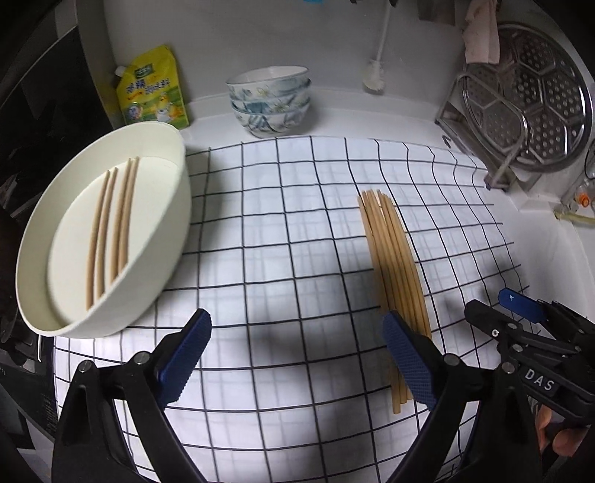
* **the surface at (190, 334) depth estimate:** 85 millimetres
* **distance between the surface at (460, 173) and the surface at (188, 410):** 475 millimetres
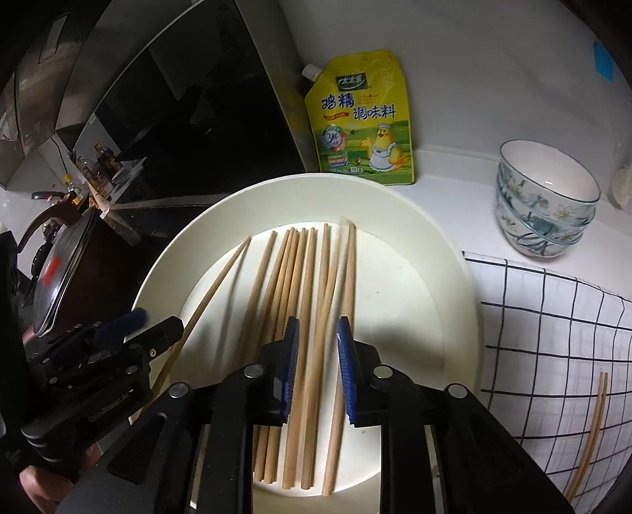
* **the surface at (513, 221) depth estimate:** 167 millimetres
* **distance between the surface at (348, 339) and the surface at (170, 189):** 489 millimetres
